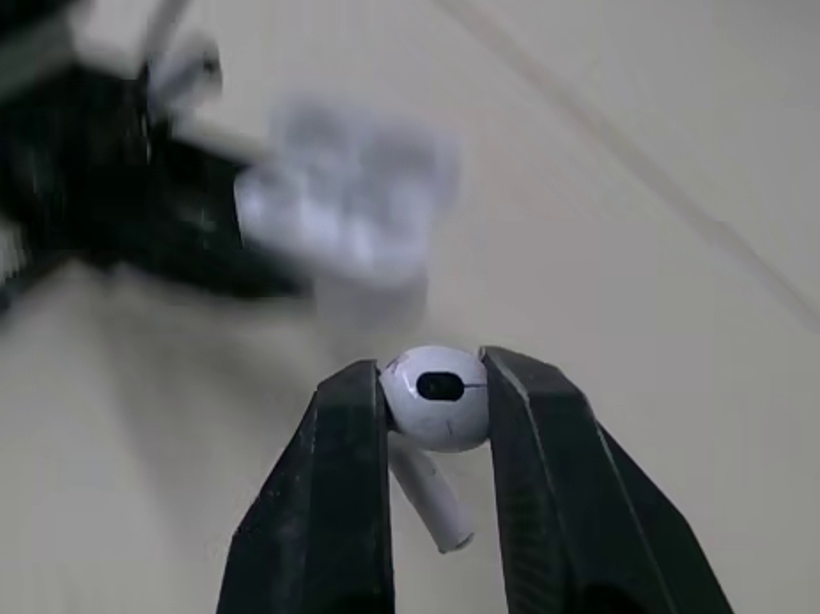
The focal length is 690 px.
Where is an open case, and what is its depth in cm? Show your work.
Location: (349, 209)
Edges: (256, 163), (434, 222)
Apparent span = √((434 − 256)² + (222 − 163)²) = 188 px
True span ≈ 5.2 cm
Depth = focal length × true span ÷ apparent span = 690 × 5.2 ÷ 188 = 19.1 cm
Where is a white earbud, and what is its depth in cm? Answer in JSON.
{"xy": [431, 390], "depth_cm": 9.6}
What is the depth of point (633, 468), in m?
0.071
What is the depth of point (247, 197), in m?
0.182
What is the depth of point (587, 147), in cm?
34.0
